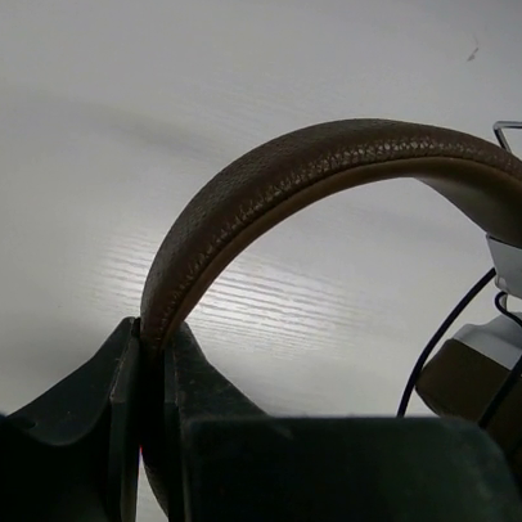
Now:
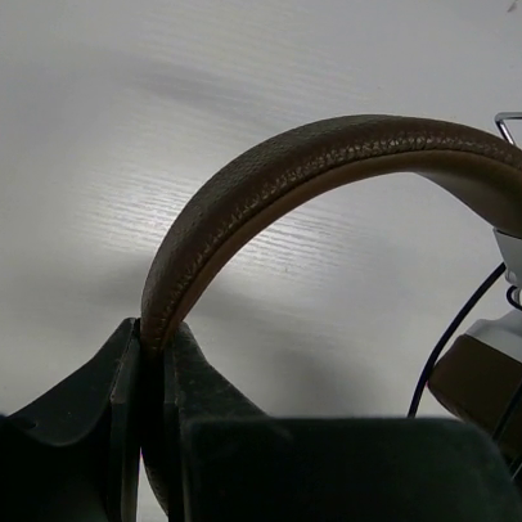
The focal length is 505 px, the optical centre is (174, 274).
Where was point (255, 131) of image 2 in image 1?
[265, 131]
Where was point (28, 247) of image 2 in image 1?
[85, 201]
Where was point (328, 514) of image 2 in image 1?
on the gripper
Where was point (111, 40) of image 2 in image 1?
[154, 58]
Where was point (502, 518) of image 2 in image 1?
on the gripper
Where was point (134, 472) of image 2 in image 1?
on the gripper
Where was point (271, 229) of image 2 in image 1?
hidden
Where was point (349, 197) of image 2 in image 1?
hidden
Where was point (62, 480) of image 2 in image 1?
on the gripper
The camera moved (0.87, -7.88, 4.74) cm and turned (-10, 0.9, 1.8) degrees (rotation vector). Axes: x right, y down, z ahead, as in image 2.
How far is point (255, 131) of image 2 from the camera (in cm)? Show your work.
Same point in image 1: (265, 131)
Lens distortion: small
Corrected for the turn = (265, 131) rotated by (10, -0.9, -1.8) degrees = (257, 27)
Shift in y = 27 - 131 = -104 px
Pixels from centre = 27 - 274 = -247 px
Depth = (focal length × move down - pixels from centre × move ahead) / shift = (505 × (-7.88) - (-247) × 4.74) / (-104) = (-3979.4 - (-1170.78)) / (-104) = -2808.62 / (-104) = 27.0 cm
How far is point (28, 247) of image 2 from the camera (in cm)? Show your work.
Same point in image 1: (85, 201)
Lens distortion: small
Corrected for the turn = (85, 201) rotated by (10, -0.9, -1.8) degrees = (69, 111)
Shift in y = 111 - 247 = -136 px
Pixels from centre = 111 - 274 = -163 px
Depth = (focal length × move down - pixels from centre × move ahead) / shift = (505 × (-7.88) - (-163) × 4.74) / (-136) = (-3979.4 - (-772.62)) / (-136) = -3206.78 / (-136) = 23.6 cm
